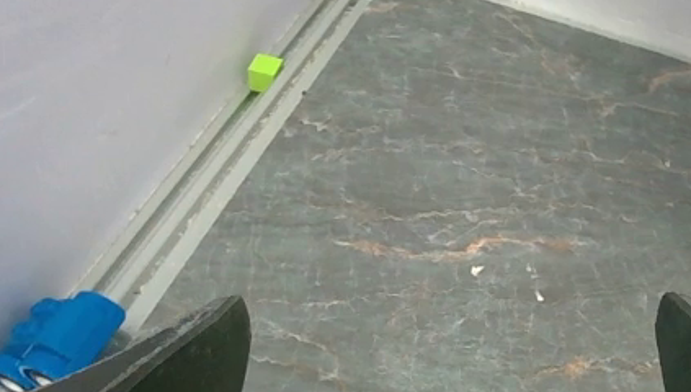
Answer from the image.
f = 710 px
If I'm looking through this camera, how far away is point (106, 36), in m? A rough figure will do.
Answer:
About 0.48 metres
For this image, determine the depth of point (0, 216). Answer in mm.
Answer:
About 440 millimetres
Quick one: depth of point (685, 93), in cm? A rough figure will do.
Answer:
About 62 centimetres
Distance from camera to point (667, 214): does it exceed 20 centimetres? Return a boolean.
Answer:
True
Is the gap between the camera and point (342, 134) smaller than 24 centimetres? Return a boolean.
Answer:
False
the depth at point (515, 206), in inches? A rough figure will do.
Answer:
About 21 inches
